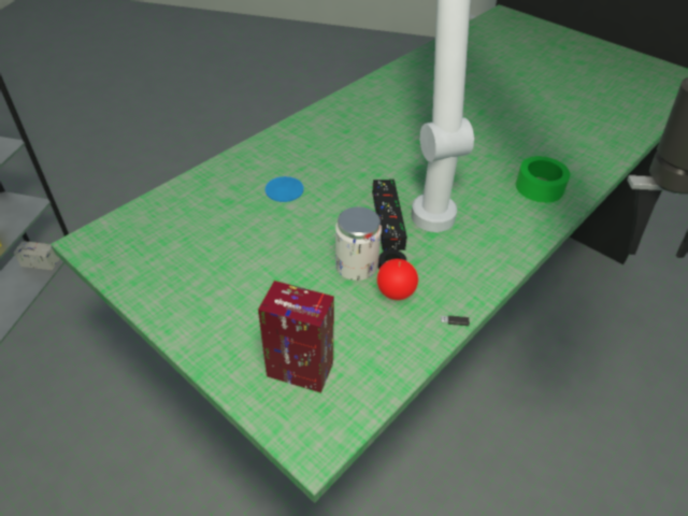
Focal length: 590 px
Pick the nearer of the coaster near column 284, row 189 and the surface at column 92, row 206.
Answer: the coaster near column 284, row 189
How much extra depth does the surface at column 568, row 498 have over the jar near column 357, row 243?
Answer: 0.57 m
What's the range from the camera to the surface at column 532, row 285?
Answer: 2.17 m
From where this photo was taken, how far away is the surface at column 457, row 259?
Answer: 1.16 m
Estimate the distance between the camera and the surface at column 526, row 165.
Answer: 1.30 m
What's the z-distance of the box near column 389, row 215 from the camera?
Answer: 1.19 m
